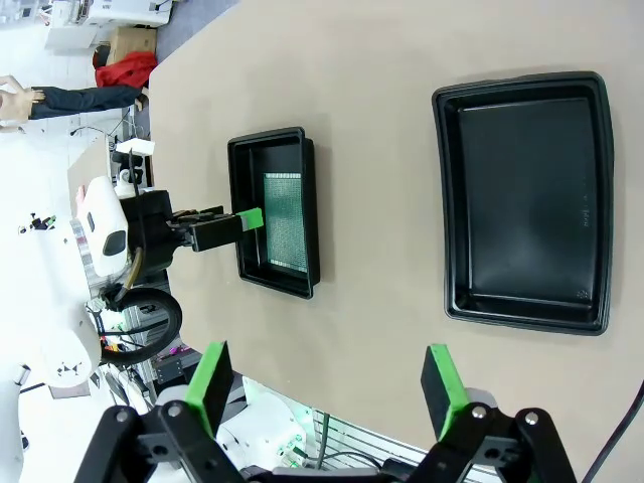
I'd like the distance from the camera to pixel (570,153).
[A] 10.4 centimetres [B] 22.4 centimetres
B
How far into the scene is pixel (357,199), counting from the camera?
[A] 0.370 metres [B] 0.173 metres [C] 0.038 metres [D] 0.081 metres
A
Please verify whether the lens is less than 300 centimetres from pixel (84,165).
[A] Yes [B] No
A
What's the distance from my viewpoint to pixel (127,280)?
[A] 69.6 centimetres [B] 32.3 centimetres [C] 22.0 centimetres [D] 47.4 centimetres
B
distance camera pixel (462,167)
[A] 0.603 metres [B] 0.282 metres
B
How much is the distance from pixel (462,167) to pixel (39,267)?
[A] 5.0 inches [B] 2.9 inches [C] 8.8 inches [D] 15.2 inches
D
